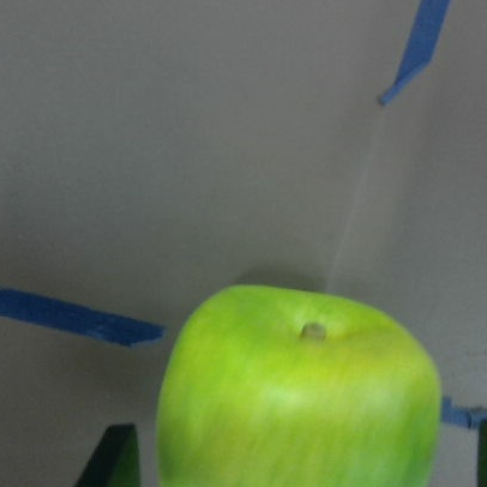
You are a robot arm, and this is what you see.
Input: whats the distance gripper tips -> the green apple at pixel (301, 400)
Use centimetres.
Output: 2.7
